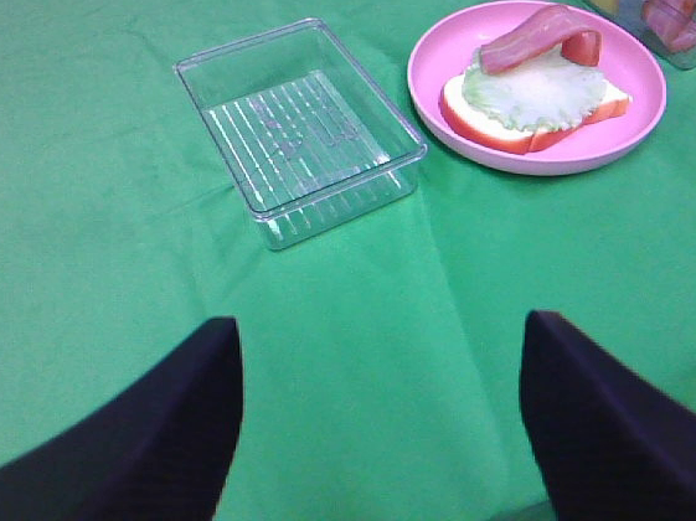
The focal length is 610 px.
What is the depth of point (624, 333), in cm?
39.0
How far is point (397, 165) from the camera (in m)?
0.429
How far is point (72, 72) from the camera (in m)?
0.576
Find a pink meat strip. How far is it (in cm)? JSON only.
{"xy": [552, 25], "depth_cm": 50.7}
